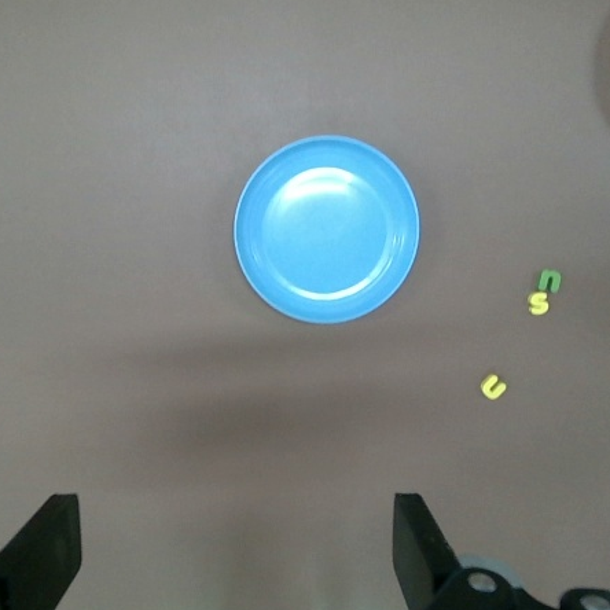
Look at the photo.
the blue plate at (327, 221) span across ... 0.195 meters.
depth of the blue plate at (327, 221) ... 0.583 meters.
